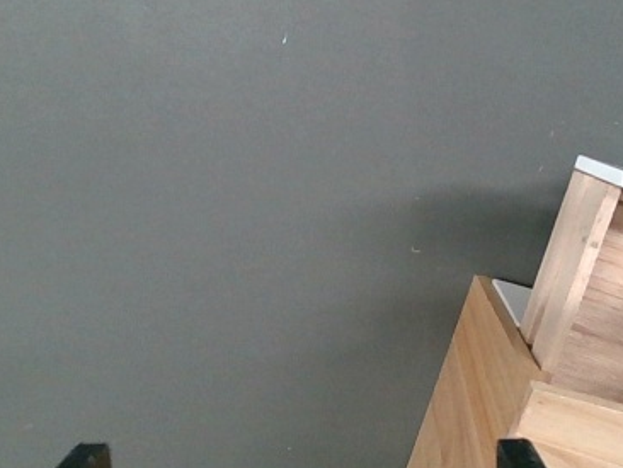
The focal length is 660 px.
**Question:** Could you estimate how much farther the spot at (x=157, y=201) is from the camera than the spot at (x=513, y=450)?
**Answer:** 425 mm

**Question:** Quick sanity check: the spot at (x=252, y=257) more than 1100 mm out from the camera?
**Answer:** nope

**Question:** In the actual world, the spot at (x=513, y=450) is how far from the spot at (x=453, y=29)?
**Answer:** 430 mm

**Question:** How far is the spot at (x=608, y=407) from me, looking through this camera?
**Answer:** 353 mm

